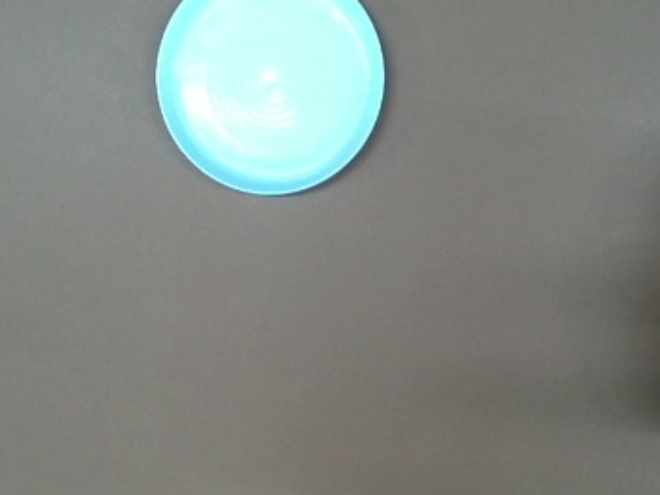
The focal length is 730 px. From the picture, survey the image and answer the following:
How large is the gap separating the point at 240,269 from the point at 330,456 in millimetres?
185

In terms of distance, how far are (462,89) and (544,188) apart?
10.7cm

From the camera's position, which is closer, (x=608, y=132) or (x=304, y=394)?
(x=608, y=132)

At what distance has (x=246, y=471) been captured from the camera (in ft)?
2.12

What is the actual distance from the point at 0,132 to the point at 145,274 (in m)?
0.17

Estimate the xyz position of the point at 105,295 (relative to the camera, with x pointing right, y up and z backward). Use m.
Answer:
(-0.197, -0.043, -0.642)

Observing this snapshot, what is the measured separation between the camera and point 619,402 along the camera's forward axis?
0.62 m

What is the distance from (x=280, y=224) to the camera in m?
0.62

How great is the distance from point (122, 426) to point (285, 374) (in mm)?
158

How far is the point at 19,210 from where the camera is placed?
2.101 ft

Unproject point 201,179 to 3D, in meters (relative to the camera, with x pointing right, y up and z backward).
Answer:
(-0.109, 0.058, -0.626)

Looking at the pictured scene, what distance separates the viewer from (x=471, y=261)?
2.016 ft

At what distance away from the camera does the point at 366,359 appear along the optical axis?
0.63 m

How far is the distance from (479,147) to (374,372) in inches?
8.31

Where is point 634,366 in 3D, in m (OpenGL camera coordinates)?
(0.261, -0.102, -0.612)

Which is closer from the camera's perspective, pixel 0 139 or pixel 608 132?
pixel 608 132

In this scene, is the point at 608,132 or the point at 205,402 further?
the point at 205,402

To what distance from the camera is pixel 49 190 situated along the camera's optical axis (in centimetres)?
63.7

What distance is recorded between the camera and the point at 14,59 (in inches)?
24.74

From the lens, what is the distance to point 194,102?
0.61 meters

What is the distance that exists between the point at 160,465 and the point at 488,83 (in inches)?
17.36
